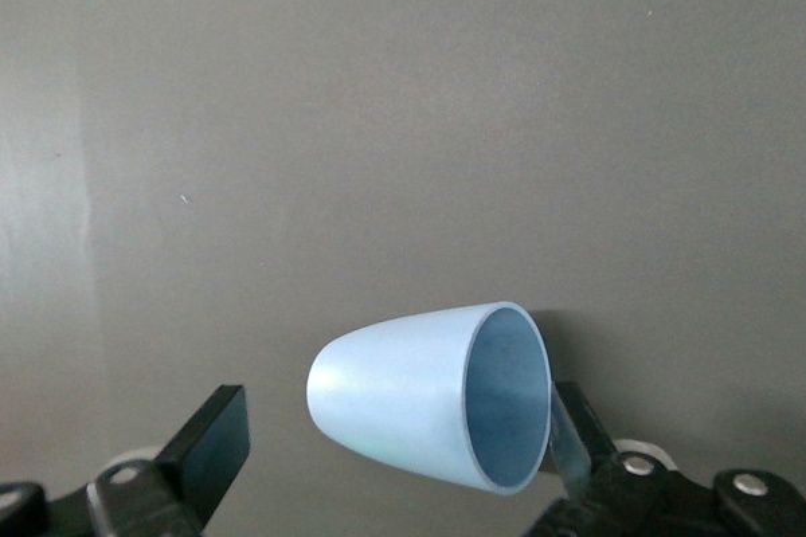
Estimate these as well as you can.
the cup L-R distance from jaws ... right: 1.1cm
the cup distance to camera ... 19.8cm
